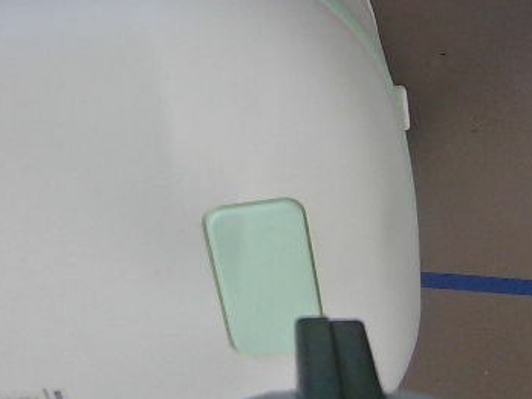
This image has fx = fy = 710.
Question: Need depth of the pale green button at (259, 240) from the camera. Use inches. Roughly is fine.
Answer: 7

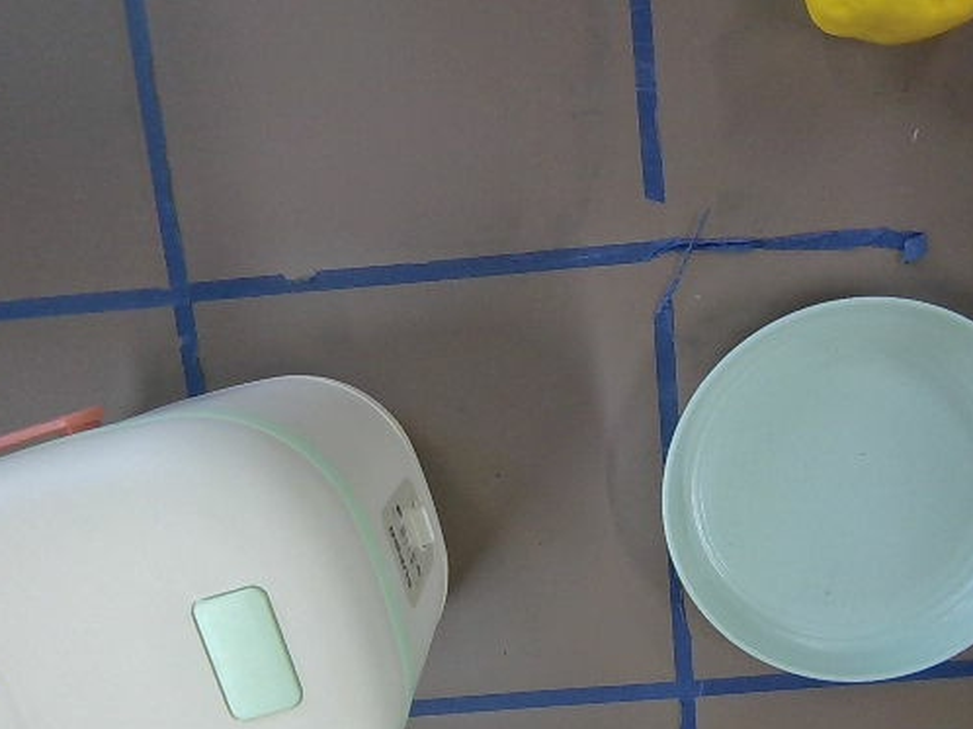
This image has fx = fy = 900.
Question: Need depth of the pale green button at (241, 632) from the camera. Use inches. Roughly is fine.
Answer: 12

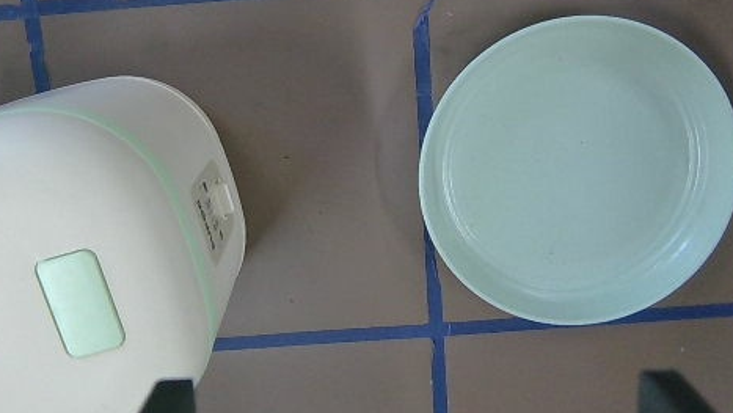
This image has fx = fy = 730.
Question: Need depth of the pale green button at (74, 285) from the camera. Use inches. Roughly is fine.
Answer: 12

